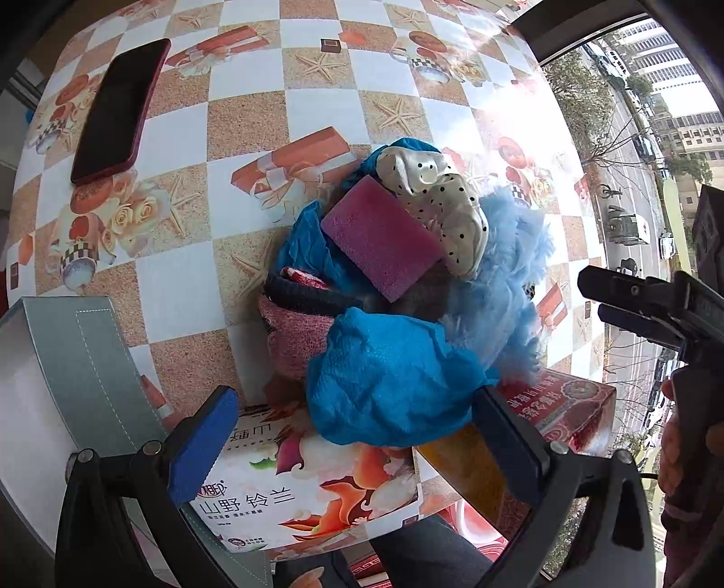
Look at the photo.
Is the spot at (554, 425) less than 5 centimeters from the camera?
no
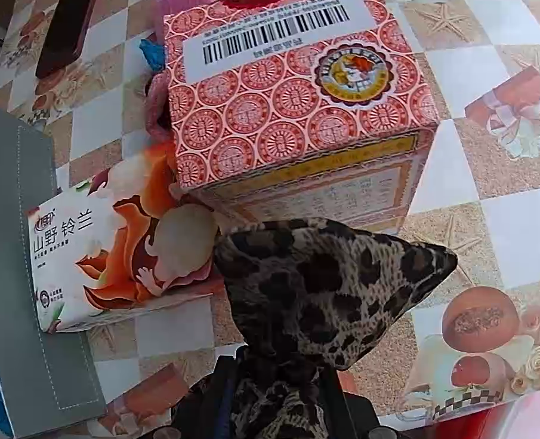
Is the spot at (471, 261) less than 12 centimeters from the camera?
no
